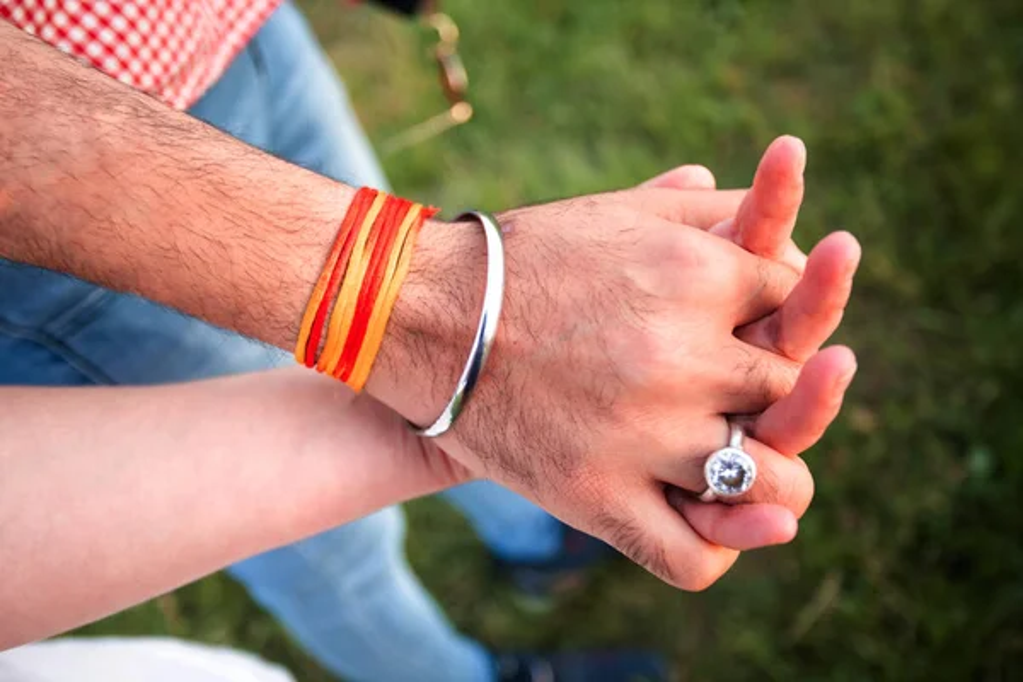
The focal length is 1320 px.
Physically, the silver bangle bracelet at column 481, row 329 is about 0.065 m in length.
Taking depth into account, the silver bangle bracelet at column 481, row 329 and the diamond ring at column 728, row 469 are 0.086 m apart.
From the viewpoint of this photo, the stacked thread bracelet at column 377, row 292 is 0.402 m away.
